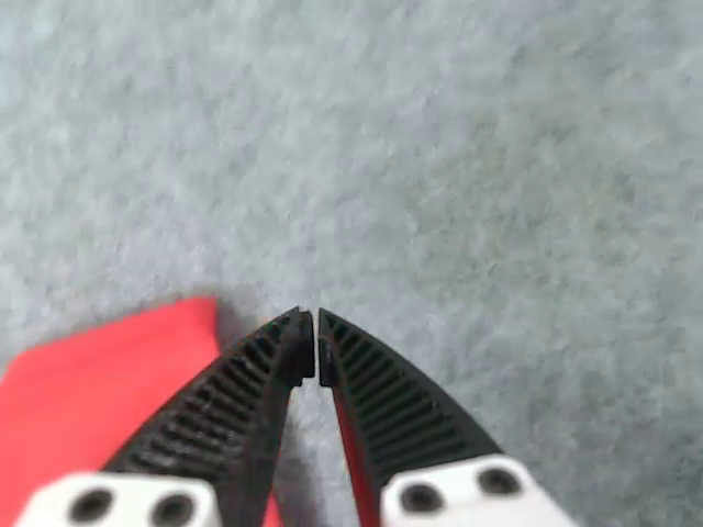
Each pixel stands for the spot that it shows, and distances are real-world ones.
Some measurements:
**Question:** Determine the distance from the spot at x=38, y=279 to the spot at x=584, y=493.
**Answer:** 208 mm

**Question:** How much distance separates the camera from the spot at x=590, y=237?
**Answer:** 175 mm

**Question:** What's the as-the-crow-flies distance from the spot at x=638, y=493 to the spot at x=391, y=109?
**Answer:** 159 mm

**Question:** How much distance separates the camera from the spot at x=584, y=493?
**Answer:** 171 mm

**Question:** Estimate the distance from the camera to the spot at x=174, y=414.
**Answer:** 91 mm

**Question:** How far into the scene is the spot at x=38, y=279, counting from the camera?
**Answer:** 183 mm

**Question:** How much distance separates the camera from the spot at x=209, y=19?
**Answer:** 186 mm

